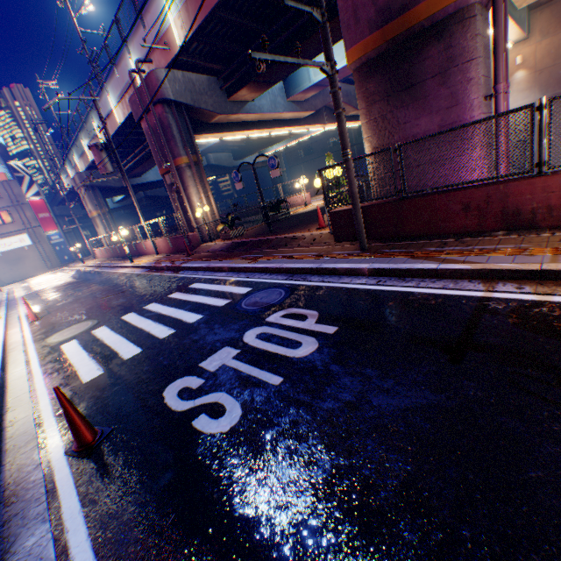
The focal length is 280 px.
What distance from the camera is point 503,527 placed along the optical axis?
1721 mm

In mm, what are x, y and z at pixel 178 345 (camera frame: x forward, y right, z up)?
(5383, -1960, -1253)

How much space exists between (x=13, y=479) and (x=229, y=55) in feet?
62.1

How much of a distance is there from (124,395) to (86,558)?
226 cm

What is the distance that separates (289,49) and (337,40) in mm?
2333

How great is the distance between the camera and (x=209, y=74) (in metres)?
16.8

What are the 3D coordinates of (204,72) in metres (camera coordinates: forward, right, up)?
(16.52, -4.46, 12.26)

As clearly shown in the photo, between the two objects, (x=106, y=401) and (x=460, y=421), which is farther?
(x=106, y=401)

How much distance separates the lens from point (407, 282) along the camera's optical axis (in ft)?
17.3

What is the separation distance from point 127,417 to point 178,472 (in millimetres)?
1443

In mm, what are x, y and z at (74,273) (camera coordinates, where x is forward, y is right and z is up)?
(26109, -19133, 694)

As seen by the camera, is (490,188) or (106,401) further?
(490,188)

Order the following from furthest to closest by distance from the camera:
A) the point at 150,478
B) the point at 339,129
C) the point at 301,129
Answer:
the point at 301,129
the point at 339,129
the point at 150,478

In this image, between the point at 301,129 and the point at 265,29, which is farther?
the point at 301,129

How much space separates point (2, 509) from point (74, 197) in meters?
54.6

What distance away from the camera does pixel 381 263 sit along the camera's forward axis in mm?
6055

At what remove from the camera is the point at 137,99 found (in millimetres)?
16109

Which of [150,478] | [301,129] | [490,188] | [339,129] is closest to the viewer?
[150,478]

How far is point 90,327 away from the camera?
319 inches

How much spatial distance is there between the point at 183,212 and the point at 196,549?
59.1 feet

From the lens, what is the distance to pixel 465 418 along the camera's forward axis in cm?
245

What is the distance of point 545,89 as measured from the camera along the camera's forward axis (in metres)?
17.0

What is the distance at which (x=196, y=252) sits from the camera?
15.3 meters
